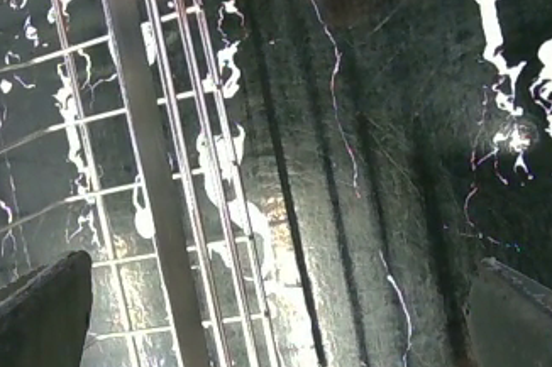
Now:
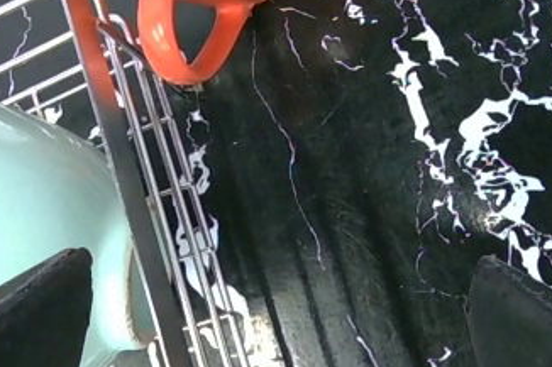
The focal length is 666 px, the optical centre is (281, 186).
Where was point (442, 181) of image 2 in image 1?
[509, 112]
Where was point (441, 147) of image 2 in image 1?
[513, 72]
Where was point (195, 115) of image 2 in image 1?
[229, 6]
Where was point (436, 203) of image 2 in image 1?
[498, 137]
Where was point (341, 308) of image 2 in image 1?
[373, 242]
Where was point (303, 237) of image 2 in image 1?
[340, 159]
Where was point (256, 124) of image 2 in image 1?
[298, 22]
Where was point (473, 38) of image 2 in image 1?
out of view
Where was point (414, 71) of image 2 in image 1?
out of view
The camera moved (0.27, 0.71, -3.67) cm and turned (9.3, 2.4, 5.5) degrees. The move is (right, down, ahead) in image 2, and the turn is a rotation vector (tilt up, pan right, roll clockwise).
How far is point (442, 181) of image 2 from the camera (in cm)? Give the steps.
Match in image 1: (509, 112)
Lens distortion: small
Without the rotation = (509, 112) rotated by (-9.3, -2.4, -5.5) degrees = (474, 201)
Shift in x = 474 - 442 = 32 px
Pixels from centre = 474 - 281 = 193 px
Depth = (focal length * move right - pixels from centre * move ahead) / shift = (666 * 0.27 - 193 * (-3.67)) / 32 = (179.82 - (-708.31)) / 32 = 888.13 / 32 = 27.8 cm
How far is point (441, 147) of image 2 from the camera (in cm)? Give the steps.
Match in image 1: (513, 72)
Lens distortion: small
Without the rotation = (513, 72) rotated by (-9.3, -2.4, -5.5) degrees = (472, 162)
Shift in x = 472 - 441 = 31 px
Pixels from centre = 472 - 281 = 191 px
Depth = (focal length * move right - pixels from centre * move ahead) / shift = (666 * 0.27 - 191 * (-3.67)) / 31 = (179.82 - (-700.97)) / 31 = 880.79 / 31 = 28.4 cm
